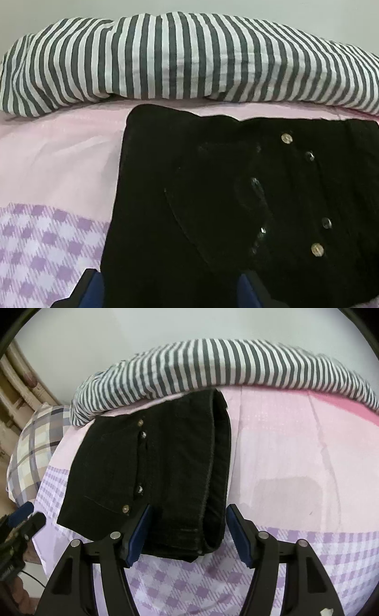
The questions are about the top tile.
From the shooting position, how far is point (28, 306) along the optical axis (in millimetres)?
149

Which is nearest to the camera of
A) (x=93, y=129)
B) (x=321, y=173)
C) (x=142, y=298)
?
(x=142, y=298)

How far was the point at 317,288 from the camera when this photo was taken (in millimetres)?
168

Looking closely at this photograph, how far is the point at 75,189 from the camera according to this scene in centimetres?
22.9

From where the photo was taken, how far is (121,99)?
1.092ft

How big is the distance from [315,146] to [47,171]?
0.812ft

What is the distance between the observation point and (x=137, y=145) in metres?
0.241

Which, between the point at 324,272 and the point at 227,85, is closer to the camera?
the point at 324,272

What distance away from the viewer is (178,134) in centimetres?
25.8

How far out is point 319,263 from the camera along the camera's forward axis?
0.592 feet

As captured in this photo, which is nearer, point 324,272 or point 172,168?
point 324,272

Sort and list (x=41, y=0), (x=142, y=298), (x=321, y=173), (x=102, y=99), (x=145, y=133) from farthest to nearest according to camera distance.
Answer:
(x=41, y=0)
(x=102, y=99)
(x=145, y=133)
(x=321, y=173)
(x=142, y=298)

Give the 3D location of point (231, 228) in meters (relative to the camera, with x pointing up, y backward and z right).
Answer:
(-0.053, -0.199, 0.031)

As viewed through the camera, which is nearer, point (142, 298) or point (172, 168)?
point (142, 298)

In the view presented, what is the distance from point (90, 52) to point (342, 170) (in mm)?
285

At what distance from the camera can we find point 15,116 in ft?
1.008

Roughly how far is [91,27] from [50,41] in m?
0.052

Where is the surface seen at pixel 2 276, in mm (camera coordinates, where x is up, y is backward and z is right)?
(-87, -162, -141)

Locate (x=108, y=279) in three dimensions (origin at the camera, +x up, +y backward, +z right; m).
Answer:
(-0.082, -0.166, -0.053)

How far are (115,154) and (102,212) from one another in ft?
0.225

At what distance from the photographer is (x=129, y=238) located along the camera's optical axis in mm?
187

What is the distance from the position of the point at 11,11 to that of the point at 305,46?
532 mm

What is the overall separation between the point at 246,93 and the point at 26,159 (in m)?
0.264
